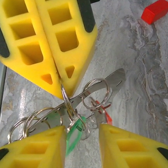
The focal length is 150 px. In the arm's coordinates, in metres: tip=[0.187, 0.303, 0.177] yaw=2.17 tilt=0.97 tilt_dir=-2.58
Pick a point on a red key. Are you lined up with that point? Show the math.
Red key: at (109, 119)
Spot straight below the gripper: (78, 150)
Gap right in the image ≈ 0.051 m
Gap up in the image ≈ 0.045 m
Image right, in the arm's axes = (cos(yaw), sin(yaw)) = (cos(2.17), sin(2.17)) = (-0.564, 0.826)
Image up, in the arm's axes = (-sin(yaw), cos(yaw)) = (-0.826, -0.564)
Move = gap right * image right + gap up * image up = 0.051 * (-0.564, 0.826) + 0.045 * (-0.826, -0.564) = (-0.066, 0.017) m
New position = tip + move = (0.187, 0.303) + (-0.066, 0.017) = (0.121, 0.320) m
Distance to move = sqrt((-0.066)^2 + 0.017^2) = 0.068 m
Lined up (within 0.02 m)? 0.068 >= 0.02, so no
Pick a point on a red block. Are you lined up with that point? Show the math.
Red block: at (155, 10)
Spot straight below the gripper: (78, 150)
Gap right in the image ≈ 0.173 m
Gap up in the image ≈ 0.273 m
Image right, in the arm's axes = (cos(yaw), sin(yaw)) = (cos(2.17), sin(2.17)) = (-0.564, 0.826)
Image up, in the arm's axes = (-sin(yaw), cos(yaw)) = (-0.826, -0.564)
Move = gap right * image right + gap up * image up = 0.173 * (-0.564, 0.826) + 0.273 * (-0.826, -0.564) = (-0.323, -0.011) m
New position = tip + move = (0.187, 0.303) + (-0.323, -0.011) = (-0.136, 0.292) m
Distance to move = sqrt((-0.323)^2 + (-0.011)^2) = 0.323 m
Lined up (within 0.02 m)? 0.323 >= 0.02, so no
